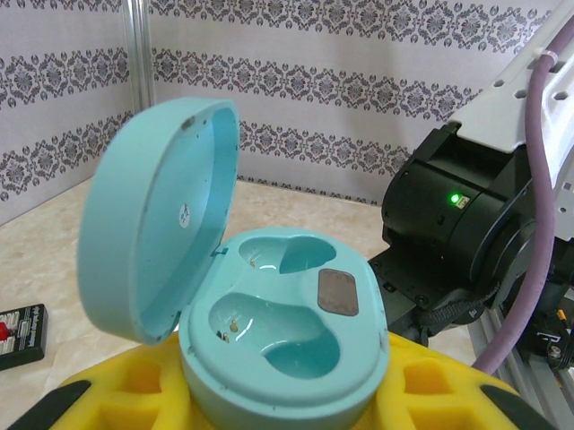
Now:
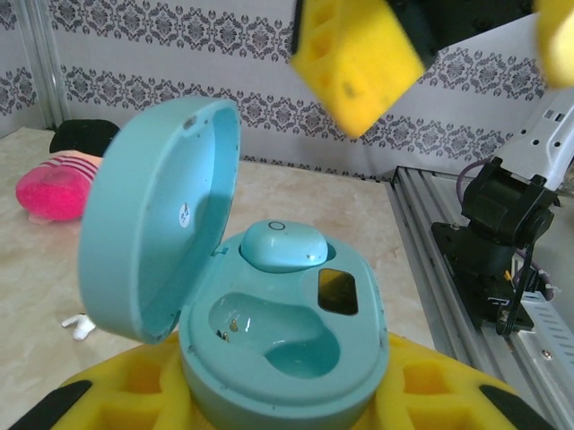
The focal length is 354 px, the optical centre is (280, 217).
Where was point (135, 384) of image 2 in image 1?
on the gripper
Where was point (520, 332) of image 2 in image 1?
[570, 369]
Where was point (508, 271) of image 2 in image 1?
[562, 311]
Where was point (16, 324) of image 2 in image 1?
hidden
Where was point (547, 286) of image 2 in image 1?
out of view
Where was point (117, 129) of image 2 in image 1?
hidden
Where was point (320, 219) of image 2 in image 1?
[375, 249]
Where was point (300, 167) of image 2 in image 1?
[357, 199]
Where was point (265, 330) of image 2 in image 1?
moved
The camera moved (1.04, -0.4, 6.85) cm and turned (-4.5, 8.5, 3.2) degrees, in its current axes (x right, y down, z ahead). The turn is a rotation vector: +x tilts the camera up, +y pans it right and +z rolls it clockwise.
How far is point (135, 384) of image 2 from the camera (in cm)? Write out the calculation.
Same point in image 1: it moves with the camera, so can't triangulate
Depth ≈ 6.8 cm
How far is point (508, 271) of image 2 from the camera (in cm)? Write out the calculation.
Same point in image 1: (562, 311)
Lens distortion: small
With the camera's turn undone = (562, 311) rotated by (4.5, -8.5, -3.2) degrees = (485, 262)
Parallax in x = 485 - 508 = -23 px
Pixels from centre = 485 - 280 = 205 px
Depth = (focal length · move right - pixels from centre · move ahead) / parallax = (354 · 1.04 - 205 · 6.85) / (-23) = (368.16 - 1404.25) / (-23) = -1036.09 / (-23) = 45.0 cm
